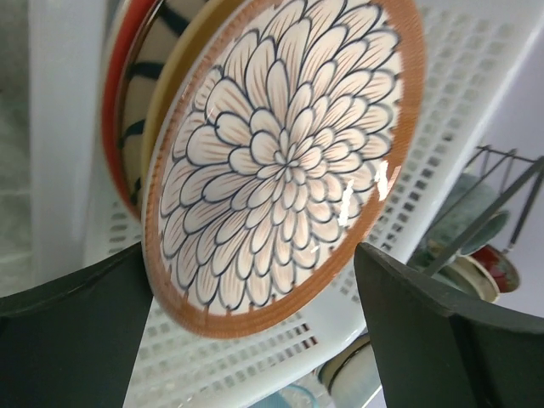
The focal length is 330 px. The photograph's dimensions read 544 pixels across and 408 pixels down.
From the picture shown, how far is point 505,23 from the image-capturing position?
0.695ft

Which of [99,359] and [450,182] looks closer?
[99,359]

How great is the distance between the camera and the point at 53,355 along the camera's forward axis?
76mm

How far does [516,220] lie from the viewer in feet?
1.73

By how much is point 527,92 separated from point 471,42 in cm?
34.9

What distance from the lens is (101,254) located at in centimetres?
22.2

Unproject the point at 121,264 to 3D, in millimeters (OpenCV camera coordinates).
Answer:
(-50, 19, 110)

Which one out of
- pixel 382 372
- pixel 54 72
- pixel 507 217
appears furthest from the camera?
pixel 507 217

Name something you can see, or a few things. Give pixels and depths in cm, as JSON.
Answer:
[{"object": "dark-striped plate", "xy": [140, 102], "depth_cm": 14.6}, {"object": "tan plate", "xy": [172, 91], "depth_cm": 11.9}]

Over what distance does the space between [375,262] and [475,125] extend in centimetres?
18.1

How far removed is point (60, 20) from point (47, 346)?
7.2 centimetres

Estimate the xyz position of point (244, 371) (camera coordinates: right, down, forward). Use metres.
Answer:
(-0.021, 0.130, 0.260)

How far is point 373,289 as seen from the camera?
119 mm

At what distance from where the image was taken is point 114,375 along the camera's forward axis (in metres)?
0.10

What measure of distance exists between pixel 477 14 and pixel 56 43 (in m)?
0.25

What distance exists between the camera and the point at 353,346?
0.43 metres

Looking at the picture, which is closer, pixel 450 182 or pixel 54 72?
pixel 54 72

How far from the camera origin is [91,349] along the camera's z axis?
0.302ft
